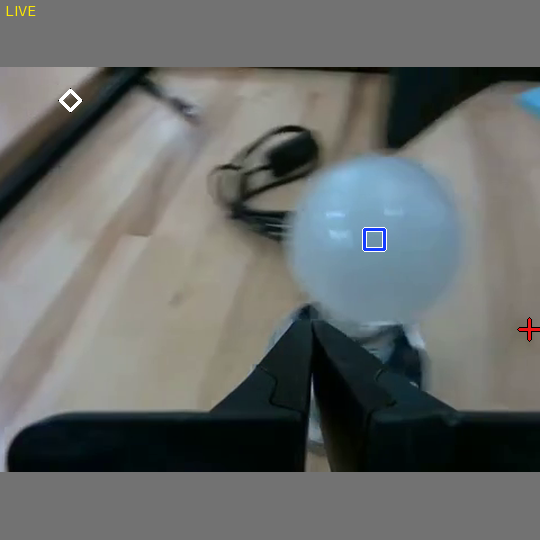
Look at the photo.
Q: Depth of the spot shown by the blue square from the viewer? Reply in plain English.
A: It's 10.5 cm away.
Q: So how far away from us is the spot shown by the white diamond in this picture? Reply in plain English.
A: It's roughly 47.8 cm from the lens.
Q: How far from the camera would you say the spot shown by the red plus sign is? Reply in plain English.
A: That's 23.7 cm.
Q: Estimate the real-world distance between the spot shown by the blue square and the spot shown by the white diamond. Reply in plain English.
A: Estimated: 51.8 cm.
